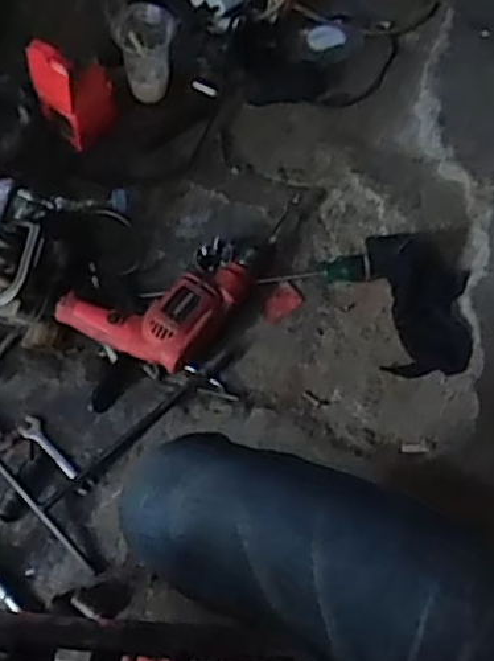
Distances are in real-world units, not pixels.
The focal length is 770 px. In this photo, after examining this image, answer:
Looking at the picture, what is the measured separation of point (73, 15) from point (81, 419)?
628 millimetres

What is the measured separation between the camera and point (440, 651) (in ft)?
1.70

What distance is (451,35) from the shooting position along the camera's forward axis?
1.19 m

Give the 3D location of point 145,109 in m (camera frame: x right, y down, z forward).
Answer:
(-0.148, -0.318, 1.157)

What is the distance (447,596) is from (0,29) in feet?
3.39

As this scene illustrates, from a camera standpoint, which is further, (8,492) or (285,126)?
(285,126)

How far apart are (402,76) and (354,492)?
2.523 feet

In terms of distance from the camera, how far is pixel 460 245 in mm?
1018

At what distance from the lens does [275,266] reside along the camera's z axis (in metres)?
1.02

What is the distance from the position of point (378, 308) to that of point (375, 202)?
16.6cm

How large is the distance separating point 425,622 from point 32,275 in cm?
64.3

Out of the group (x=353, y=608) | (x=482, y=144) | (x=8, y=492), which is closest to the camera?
(x=353, y=608)

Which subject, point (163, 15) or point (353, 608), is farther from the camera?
point (163, 15)

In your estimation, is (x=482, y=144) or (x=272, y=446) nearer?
(x=272, y=446)

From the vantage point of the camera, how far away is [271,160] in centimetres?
111.3

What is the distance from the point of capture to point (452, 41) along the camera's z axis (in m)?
1.18

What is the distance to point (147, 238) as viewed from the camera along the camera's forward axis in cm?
106.1

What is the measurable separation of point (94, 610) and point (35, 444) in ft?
0.71

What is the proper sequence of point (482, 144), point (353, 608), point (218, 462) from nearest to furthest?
1. point (353, 608)
2. point (218, 462)
3. point (482, 144)

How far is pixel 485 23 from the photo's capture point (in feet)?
3.97

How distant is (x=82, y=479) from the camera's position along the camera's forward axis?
2.971 ft

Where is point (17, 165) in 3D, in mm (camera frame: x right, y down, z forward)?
(-292, -206, 1003)

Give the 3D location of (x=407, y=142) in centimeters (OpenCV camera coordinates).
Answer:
(22.5, -26.0, 111.3)
